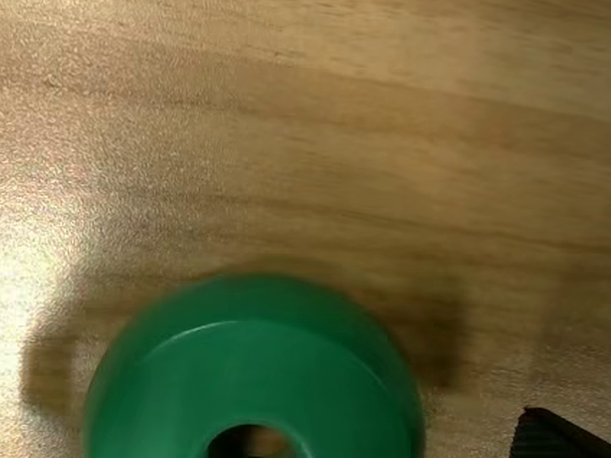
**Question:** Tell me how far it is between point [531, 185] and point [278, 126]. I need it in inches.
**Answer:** That's roughly 2 in.

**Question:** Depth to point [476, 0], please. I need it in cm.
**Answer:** That's 10 cm.

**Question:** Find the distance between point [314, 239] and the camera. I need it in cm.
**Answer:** It's about 10 cm away.

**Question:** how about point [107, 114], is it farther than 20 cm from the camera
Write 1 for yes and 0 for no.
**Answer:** 0

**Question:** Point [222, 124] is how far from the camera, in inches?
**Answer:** Somewhere near 4 in.

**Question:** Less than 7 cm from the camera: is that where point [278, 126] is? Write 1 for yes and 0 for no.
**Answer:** 0

